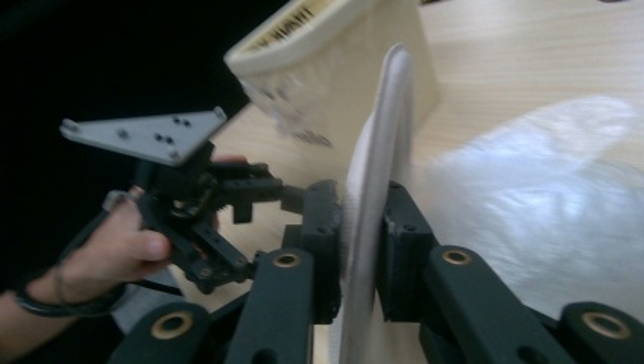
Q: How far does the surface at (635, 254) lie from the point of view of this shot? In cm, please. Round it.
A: 18 cm, roughly.
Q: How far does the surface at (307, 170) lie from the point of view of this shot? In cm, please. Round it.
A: 40 cm, roughly.
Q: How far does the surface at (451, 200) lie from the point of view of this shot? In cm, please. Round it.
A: 26 cm, roughly.
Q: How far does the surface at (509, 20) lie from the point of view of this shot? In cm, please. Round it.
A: 41 cm, roughly.
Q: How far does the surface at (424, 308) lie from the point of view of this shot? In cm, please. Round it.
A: 7 cm, roughly.
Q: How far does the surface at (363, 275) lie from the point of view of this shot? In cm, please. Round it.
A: 8 cm, roughly.
